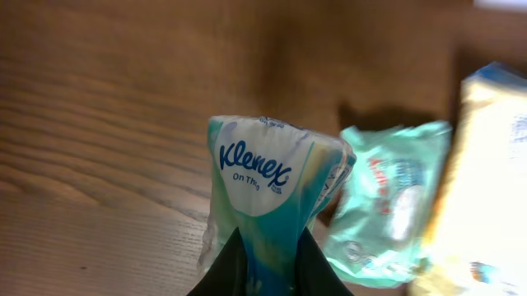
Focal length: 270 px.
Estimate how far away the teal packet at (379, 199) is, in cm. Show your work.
Actual size ≈ 5.9 cm
Opposite edges: (343, 194), (430, 208)
Apparent size = sqrt((430 - 343)^2 + (208 - 194)^2) = 88 px
Depth = focal length * actual size / apparent size = 270 * 5.9 / 88 = 18.1 cm
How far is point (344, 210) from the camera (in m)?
0.18
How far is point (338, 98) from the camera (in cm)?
20.1
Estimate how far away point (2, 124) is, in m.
0.20
